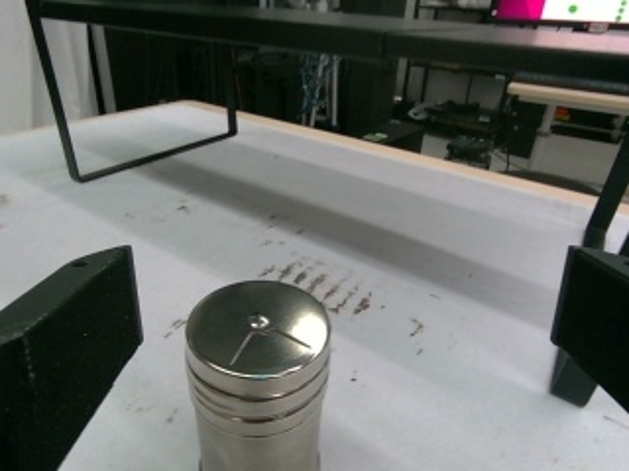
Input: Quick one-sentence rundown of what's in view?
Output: A shiny metal canister between two black gripper fingers, a black raised shelf on a stained white tabletop, and a cluttered room with part of a screen behind.
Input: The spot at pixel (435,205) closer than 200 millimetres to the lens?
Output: No
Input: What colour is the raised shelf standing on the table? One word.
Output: black
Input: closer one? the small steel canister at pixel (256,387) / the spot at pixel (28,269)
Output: The small steel canister at pixel (256,387)
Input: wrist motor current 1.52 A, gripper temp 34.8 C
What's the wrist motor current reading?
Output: 1.52 A
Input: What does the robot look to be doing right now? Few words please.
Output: lining up to grasp a metal shaker
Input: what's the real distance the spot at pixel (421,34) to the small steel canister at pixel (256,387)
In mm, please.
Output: Approximately 160 millimetres
